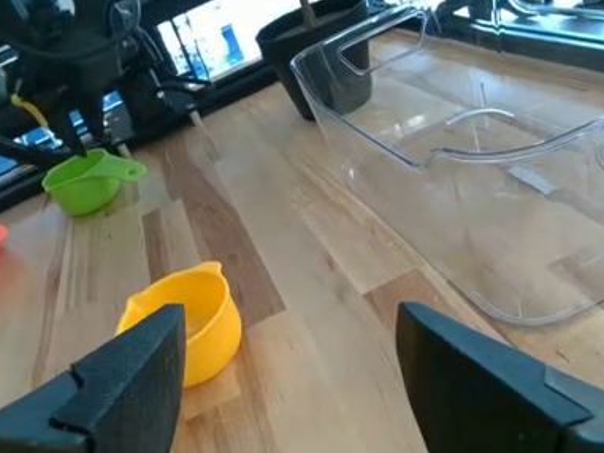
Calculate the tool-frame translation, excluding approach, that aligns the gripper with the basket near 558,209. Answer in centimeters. It's 17.6 cm right and 3.7 cm down.
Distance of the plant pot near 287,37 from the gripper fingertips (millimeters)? 443 mm from the fingertips.
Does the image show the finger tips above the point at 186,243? No.
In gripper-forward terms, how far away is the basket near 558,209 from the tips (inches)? 7.8 in along the approach axis.
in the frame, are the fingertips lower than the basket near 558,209 Yes.
